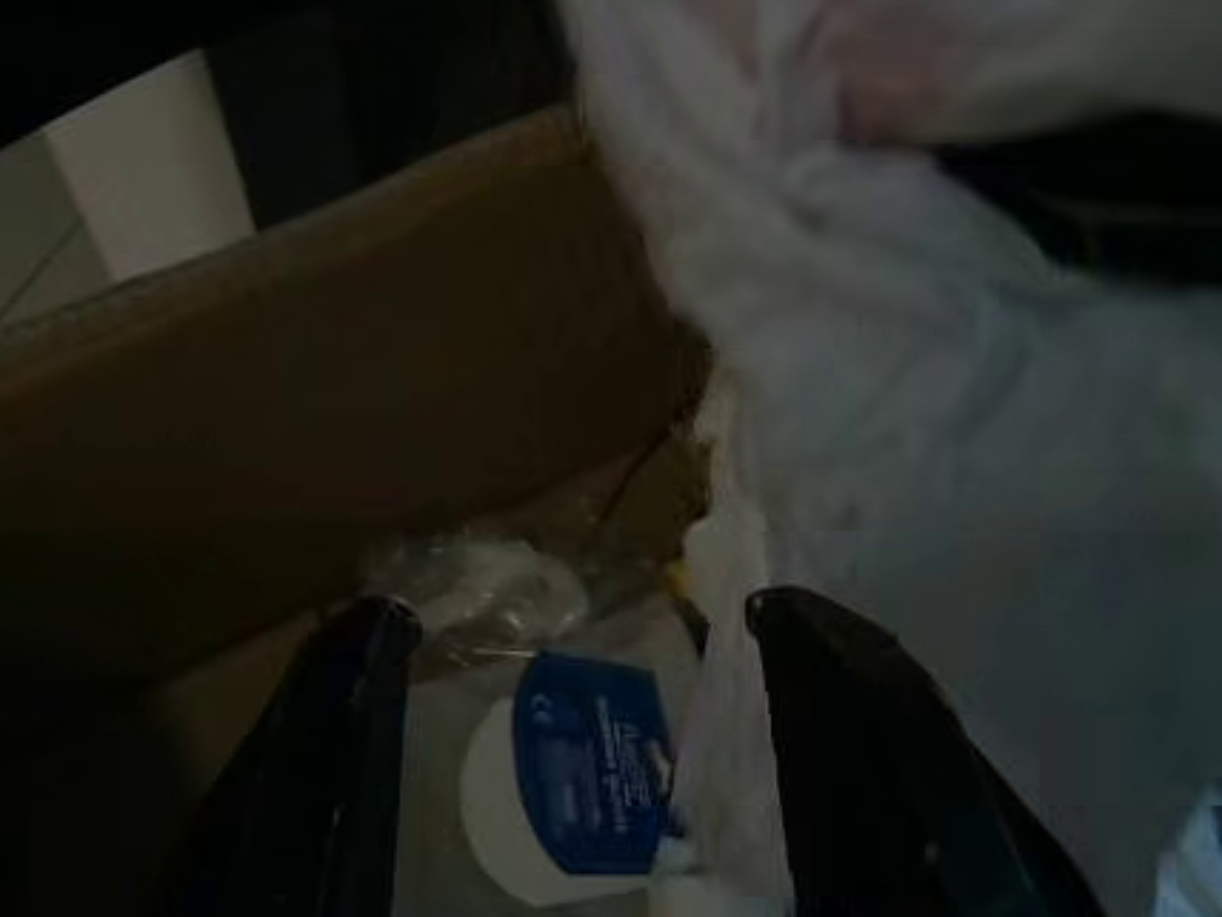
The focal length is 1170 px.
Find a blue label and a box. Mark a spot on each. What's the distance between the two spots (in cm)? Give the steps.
Blue label: pixel (589, 727), depth ≈ 36.3 cm
Box: pixel (443, 327), depth ≈ 34.3 cm
Gap in the image plane ≈ 12.9 cm
Depth gap = 36.3 - 34.3 = 2.0 cm
Total distance = √(gap in the image plane² + depth gap²) = √(12.9² + 2.0²) = 13.1 cm
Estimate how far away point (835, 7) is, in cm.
14.7
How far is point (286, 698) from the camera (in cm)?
8.8
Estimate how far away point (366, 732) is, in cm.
8.7
